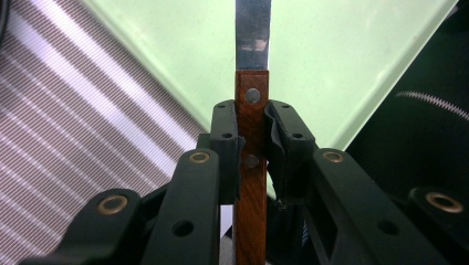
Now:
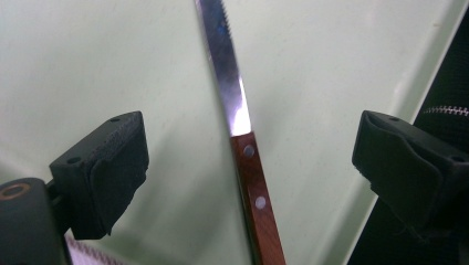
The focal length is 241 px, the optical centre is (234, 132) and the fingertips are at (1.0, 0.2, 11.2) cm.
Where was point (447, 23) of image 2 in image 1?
[422, 37]
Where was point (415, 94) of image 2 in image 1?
[390, 80]
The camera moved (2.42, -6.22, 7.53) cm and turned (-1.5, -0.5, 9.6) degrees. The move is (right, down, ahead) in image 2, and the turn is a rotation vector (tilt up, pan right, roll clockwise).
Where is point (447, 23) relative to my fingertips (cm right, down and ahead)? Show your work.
Match in image 1: (422, 37)
Lens distortion: small
With the camera's turn undone = (422, 37) rotated by (1.5, 0.5, -9.6) degrees = (408, -2)
Shift in x = 408 − 447 = -39 px
Pixels from centre = 408 − 234 = 174 px
Depth = (focal length × move right − pixels from centre × move ahead) / shift = (241 × 2.42 − 174 × 7.53) / (-39) = (583.22 − 1310.22) / (-39) = -727 / (-39) = 18.6 cm
Right of the camera ≈ 16.6 cm
Down from the camera ≈ -8.5 cm
From the fingertips = (right, down, depth) − fingertips = (16.6, -8.5, 18.6) − (1.0, 0.2, 11.2) = (15.6, -8.7, 7.4) cm
Between the fingers? no
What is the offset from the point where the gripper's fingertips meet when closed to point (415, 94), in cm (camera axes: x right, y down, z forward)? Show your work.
Match in image 1: (390, 80)
Lens distortion: small
With the camera's turn undone = (390, 80) rotated by (1.5, 0.5, -9.6) degrees = (383, 47)
Shift in y = 47 − 94 = -47 px
Pixels from centre = 47 − 132 = -85 px
Depth = (focal length × move down − pixels from centre × move ahead) / shift = (241 × (-6.22) − (-85) × 7.53) / (-47) = (-1499.02 − (-640.05)) / (-47) = -858.97 / (-47) = 18.3 cm
Right of the camera ≈ 13.9 cm
Down from the camera ≈ -3.0 cm
From the fingertips = (right, down, depth) − fingertips = (13.9, -3.0, 18.3) − (1.0, 0.2, 11.2) = (12.9, -3.2, 7.1) cm
Between the fingers? no
